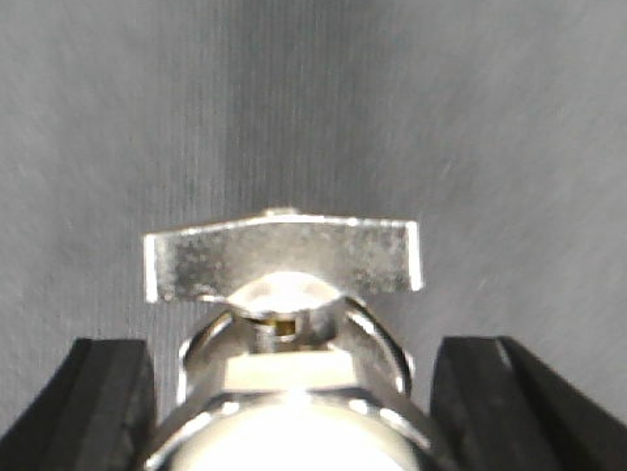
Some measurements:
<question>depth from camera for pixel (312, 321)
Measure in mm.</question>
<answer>118</answer>
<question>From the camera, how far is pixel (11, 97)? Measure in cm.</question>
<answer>22.0</answer>
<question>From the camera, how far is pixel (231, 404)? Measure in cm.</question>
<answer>9.0</answer>
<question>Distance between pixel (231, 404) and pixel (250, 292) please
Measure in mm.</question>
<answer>28</answer>
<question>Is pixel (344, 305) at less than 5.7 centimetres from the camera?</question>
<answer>No</answer>
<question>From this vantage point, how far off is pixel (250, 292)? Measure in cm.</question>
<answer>11.5</answer>
